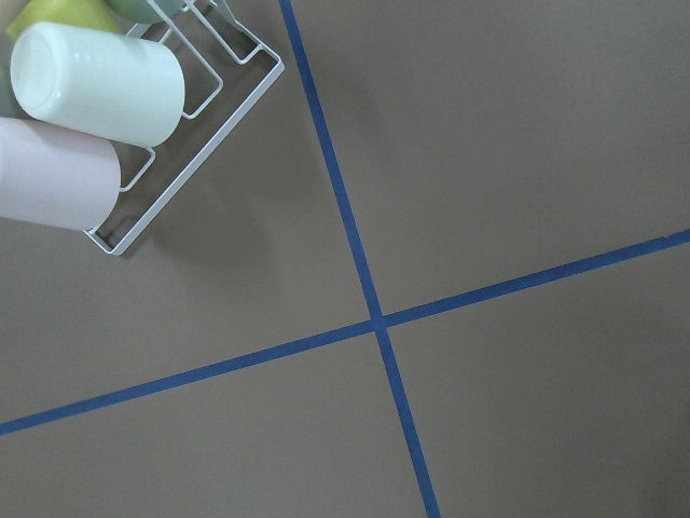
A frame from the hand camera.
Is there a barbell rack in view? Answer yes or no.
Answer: no
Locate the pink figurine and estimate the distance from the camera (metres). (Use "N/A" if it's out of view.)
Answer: N/A
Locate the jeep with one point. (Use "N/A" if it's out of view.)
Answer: N/A
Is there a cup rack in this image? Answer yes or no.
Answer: yes
